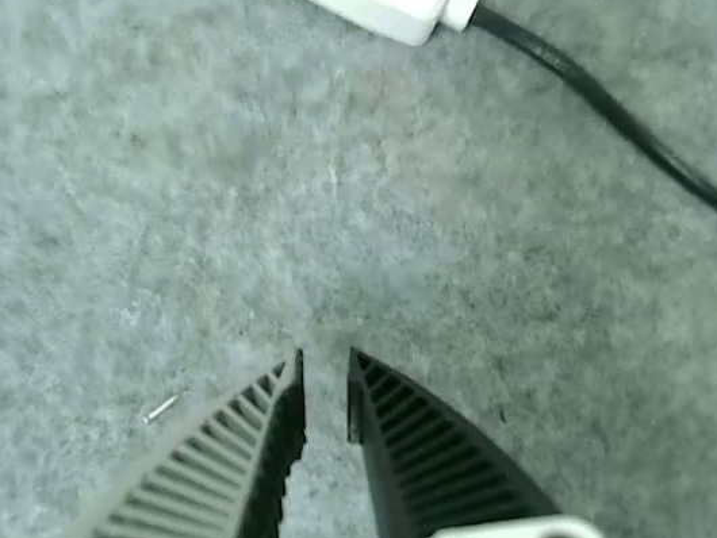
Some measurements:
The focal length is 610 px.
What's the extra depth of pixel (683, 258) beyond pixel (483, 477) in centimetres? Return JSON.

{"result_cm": 6.1}

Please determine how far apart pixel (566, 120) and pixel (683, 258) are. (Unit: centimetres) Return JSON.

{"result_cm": 4.2}

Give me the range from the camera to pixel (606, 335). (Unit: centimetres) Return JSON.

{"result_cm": 14.3}

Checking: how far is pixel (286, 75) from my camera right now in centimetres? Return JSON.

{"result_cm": 14.6}

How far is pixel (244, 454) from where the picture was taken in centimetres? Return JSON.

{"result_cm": 9.4}

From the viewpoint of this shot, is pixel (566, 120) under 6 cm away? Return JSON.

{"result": false}

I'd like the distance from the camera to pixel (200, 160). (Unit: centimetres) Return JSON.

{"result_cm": 14.5}

